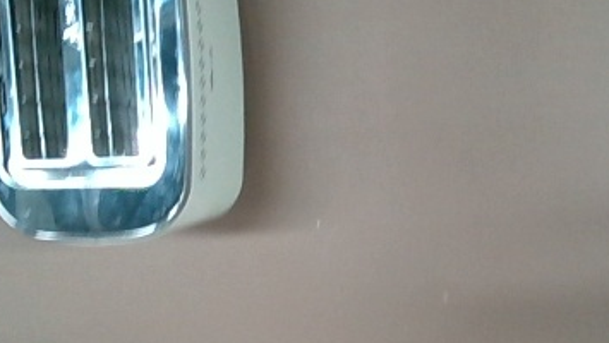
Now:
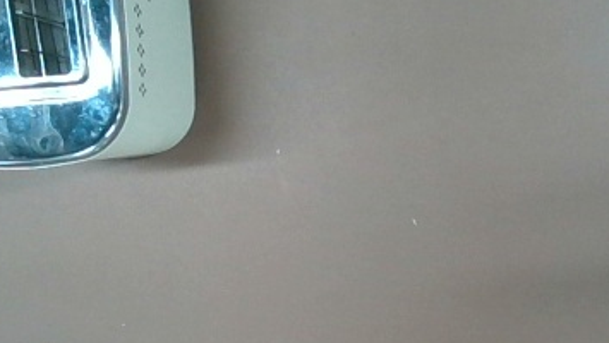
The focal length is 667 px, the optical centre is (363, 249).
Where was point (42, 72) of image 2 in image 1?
[109, 152]
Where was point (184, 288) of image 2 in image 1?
out of view
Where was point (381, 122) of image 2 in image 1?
[419, 201]
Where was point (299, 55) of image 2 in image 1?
[344, 135]
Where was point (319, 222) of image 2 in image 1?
[355, 291]
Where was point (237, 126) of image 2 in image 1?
[282, 197]
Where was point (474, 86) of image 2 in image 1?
[509, 172]
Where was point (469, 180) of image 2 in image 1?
[500, 260]
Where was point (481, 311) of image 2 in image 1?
out of view
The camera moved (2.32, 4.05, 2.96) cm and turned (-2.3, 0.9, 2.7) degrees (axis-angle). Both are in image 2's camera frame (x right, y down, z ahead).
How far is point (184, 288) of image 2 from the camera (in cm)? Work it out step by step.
Same point in image 1: out of view, so can't triangulate
Depth ~ 63.2 cm
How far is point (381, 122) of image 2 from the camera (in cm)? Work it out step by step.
Same point in image 1: (419, 201)
Lens distortion: small
Corrected for the turn = (419, 201) rotated by (2.3, -0.9, -2.7) degrees = (406, 172)
Disparity in y = 172 - 122 = 50 px
Pixels from centre = 172 - 249 = -77 px
Depth = (focal length * move down - pixels from centre * move ahead) / disparity = (667 * 4.05 - (-77) * 2.96) / 50 = (2701.35 - (-227.92)) / 50 = 2929.27 / 50 = 58.6 cm
